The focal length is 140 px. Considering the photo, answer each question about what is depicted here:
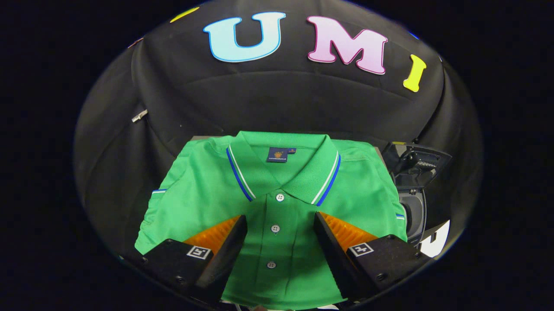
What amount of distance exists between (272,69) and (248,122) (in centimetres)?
34.3

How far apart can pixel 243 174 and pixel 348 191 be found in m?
0.139

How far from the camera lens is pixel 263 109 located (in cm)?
63.1

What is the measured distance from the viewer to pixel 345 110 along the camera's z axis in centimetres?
61.9

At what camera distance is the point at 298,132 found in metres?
0.753

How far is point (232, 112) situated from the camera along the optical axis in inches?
24.99

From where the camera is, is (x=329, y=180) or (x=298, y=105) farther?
(x=298, y=105)

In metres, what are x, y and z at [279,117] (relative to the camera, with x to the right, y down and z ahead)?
(-0.008, -0.231, 0.673)

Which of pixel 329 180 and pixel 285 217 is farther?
pixel 329 180

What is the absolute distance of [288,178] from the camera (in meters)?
0.176

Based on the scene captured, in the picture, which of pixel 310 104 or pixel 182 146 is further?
pixel 182 146

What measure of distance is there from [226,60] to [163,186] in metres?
0.565

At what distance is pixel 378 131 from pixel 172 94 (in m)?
1.218

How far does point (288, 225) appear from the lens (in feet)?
0.430

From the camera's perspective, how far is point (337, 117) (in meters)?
0.658

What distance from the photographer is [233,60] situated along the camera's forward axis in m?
0.398

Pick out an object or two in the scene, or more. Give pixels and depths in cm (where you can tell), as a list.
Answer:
- folded green polo shirt (203, 198): 15.2 cm
- grey table (203, 137)
- small dark washing machine (413, 172)

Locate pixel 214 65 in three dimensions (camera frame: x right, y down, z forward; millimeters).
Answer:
(-280, -449, 407)
